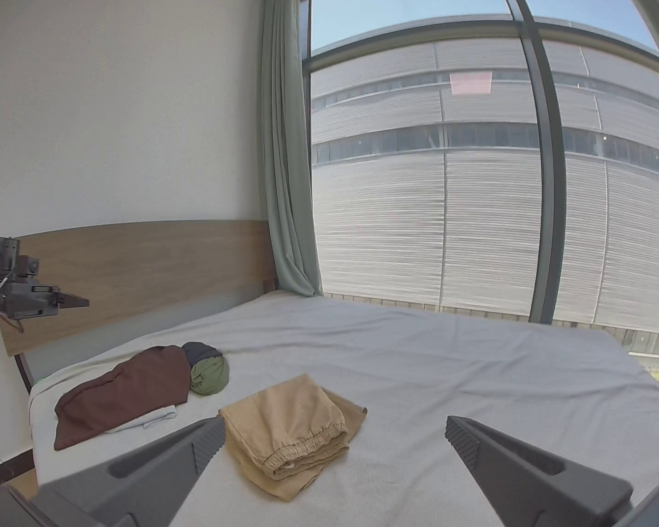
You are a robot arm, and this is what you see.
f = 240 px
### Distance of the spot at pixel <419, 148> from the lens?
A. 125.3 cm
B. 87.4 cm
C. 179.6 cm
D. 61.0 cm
A.

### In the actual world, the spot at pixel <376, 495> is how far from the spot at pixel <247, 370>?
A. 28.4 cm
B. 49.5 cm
B.

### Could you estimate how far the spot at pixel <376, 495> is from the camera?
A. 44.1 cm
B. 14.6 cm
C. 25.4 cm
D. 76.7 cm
C.

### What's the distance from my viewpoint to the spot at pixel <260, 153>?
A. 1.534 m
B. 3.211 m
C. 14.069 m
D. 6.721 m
A.

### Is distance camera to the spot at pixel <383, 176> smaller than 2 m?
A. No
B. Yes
B.

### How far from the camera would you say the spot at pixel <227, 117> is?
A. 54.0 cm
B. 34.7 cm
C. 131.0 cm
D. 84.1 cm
C.

